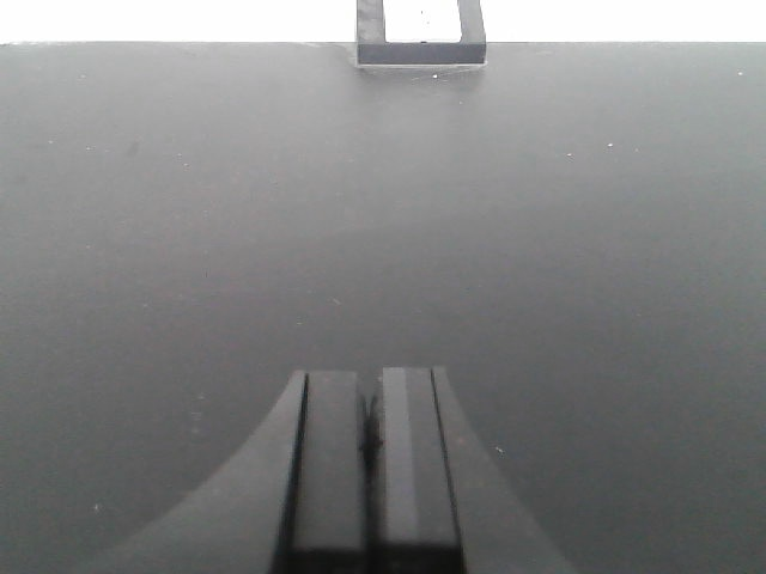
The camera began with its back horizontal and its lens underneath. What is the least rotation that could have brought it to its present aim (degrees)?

51 deg.

